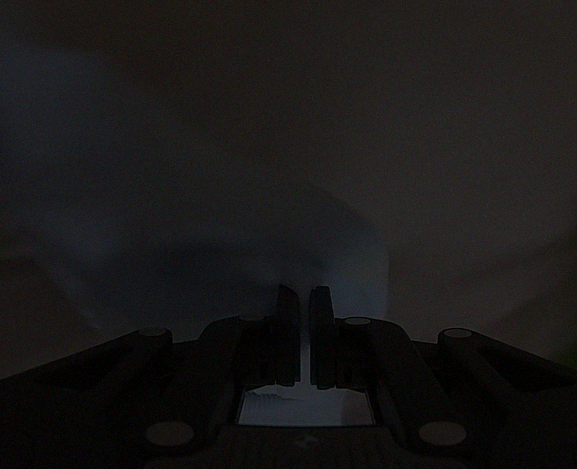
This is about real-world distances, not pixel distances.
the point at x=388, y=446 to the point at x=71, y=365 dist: 59 mm
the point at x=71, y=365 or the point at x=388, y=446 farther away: the point at x=71, y=365
